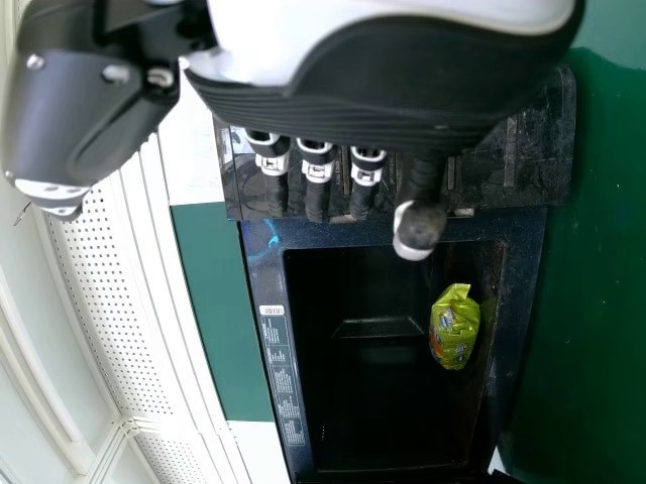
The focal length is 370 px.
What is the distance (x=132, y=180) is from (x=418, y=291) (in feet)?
1.72

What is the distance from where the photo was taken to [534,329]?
0.30 m

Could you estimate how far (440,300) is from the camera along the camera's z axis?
341mm

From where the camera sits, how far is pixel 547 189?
23.9 centimetres

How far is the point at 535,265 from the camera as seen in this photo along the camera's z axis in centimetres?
27.7

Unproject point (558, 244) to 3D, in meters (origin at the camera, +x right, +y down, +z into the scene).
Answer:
(0.178, 0.021, 0.264)

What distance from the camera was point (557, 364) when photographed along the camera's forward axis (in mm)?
257

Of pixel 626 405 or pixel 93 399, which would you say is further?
pixel 93 399

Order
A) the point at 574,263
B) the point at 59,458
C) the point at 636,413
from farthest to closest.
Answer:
the point at 59,458
the point at 574,263
the point at 636,413

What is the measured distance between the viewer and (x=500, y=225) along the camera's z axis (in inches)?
10.65

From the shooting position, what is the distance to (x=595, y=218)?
0.22 meters

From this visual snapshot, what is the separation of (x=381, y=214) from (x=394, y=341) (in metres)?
0.33

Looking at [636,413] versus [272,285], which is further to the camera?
[272,285]

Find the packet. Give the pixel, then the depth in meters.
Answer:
(454, 327), 0.325 meters

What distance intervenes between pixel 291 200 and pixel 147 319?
577mm

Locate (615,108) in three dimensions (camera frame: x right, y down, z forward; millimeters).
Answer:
(178, -71, 188)

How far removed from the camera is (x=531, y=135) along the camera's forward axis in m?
0.23

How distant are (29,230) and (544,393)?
83.0cm
